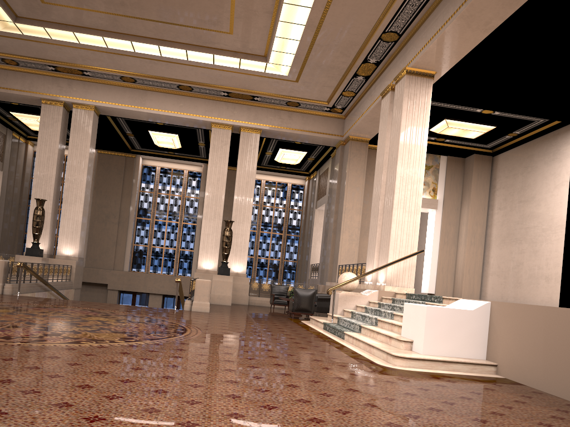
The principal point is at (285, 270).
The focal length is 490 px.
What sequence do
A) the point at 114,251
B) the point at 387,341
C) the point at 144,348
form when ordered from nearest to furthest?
the point at 144,348 < the point at 387,341 < the point at 114,251

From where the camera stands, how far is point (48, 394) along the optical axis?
344 cm

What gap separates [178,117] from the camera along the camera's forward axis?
1730 cm

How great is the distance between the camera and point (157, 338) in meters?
6.83

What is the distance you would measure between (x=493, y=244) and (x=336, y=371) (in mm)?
14150

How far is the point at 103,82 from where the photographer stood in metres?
16.9

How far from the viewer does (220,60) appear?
14563mm

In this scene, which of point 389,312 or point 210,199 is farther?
point 210,199

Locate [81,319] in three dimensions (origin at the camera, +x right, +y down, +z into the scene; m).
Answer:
(-3.39, 0.83, 8.17)

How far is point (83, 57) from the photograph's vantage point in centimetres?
1532

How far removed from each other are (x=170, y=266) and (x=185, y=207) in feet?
9.99

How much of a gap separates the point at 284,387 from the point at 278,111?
586 inches

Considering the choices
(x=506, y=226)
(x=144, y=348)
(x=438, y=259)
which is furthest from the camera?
(x=438, y=259)

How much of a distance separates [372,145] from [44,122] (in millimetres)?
11582

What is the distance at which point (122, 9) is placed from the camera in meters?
12.5

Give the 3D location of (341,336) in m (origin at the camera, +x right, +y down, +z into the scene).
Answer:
(1.05, 1.25, 9.15)

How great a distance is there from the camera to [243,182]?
57.9ft

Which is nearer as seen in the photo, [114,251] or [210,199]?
[210,199]

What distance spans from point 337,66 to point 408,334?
9831mm

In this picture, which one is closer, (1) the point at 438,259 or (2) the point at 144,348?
(2) the point at 144,348

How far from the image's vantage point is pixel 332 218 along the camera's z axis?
18364mm

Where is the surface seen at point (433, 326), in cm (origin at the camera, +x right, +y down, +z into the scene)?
(202, 77, 668)

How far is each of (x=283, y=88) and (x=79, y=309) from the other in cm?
1021
